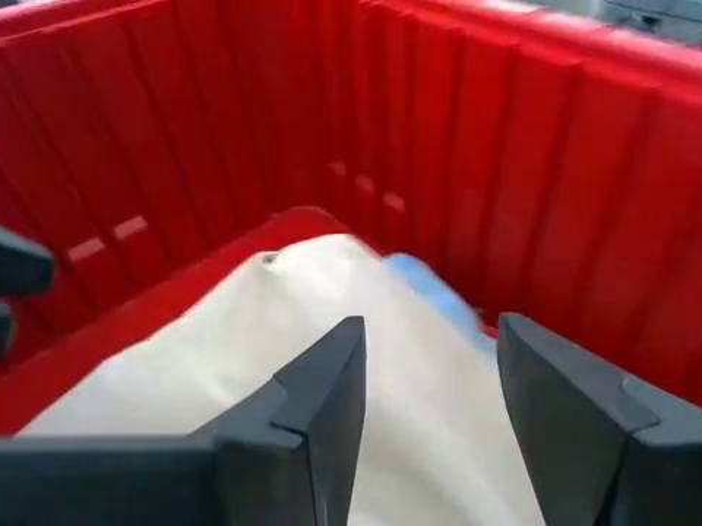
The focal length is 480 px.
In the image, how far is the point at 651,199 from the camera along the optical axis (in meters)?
0.186

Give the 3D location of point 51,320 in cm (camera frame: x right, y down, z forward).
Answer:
(-19.2, 3.7, 31.5)

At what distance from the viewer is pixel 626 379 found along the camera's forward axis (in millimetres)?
70

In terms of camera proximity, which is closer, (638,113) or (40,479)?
(40,479)

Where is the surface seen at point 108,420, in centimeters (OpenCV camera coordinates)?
(-8.9, 5.8, 18.0)

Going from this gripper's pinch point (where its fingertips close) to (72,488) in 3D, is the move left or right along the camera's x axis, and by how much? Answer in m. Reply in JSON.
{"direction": "left", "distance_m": 0.038}

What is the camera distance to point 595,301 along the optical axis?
232 mm

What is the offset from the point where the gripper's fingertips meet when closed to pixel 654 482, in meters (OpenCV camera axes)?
(0.018, 0.007, -0.056)

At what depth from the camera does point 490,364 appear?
0.198 m

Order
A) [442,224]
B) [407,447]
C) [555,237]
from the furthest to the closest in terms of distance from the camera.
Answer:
[442,224]
[555,237]
[407,447]

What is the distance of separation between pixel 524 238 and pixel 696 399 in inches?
4.37

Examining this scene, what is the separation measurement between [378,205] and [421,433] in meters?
0.212

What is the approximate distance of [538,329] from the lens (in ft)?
0.307

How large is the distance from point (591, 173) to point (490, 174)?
0.059m

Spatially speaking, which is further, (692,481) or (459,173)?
(459,173)

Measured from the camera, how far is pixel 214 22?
29.1cm

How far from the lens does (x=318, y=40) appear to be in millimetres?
318

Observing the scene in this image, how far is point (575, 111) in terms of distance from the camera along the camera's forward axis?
19.6 cm

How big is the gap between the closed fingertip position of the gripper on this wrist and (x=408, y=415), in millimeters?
78

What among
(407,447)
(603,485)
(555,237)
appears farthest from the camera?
(555,237)

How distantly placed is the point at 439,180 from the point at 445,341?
121mm

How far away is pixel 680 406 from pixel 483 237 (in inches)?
8.81

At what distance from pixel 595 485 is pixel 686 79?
0.521 feet

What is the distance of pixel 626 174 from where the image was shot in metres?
0.190

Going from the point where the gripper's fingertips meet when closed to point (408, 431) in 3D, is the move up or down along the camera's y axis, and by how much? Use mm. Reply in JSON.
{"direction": "down", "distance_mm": 44}

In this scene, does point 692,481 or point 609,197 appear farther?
point 609,197

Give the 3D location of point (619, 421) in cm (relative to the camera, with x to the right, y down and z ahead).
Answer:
(3.5, 2.1, 5.9)
